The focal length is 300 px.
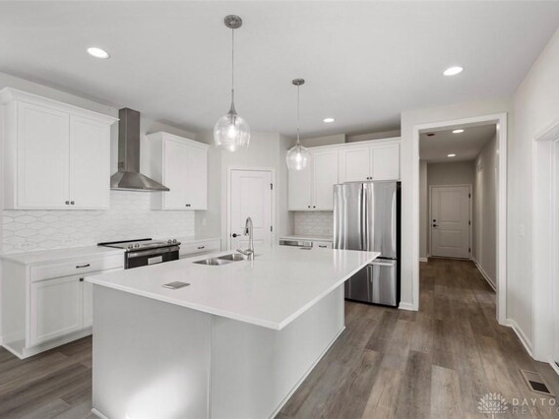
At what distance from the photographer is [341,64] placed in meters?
2.66

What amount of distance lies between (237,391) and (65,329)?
2149 mm

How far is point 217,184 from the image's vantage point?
480 cm

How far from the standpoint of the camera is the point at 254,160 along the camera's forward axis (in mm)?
4925

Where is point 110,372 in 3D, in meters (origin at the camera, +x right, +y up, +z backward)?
(-1.03, -0.99, -1.80)

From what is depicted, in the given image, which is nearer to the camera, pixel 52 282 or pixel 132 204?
pixel 52 282

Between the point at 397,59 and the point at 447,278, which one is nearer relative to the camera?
the point at 397,59

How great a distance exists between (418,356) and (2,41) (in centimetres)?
428

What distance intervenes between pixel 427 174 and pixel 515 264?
5.46 m

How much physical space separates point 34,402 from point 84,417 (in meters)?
0.46

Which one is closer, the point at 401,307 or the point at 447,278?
the point at 401,307

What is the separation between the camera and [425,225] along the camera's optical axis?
8.16 m

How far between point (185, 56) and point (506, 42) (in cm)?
252

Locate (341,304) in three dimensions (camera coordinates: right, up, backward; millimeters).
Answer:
(663, -1013, -3216)

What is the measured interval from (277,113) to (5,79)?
286 cm

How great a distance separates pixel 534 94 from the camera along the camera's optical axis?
106 inches

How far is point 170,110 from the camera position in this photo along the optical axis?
3.91 metres

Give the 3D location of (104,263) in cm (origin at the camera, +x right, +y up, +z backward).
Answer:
(-183, -56, -310)

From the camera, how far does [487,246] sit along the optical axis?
5.62 meters

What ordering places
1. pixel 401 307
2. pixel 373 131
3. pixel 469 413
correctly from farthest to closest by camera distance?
pixel 373 131 → pixel 401 307 → pixel 469 413

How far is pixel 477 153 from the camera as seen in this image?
692 cm

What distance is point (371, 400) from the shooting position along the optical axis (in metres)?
2.07

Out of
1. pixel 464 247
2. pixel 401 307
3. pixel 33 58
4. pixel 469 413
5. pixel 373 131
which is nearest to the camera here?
pixel 469 413
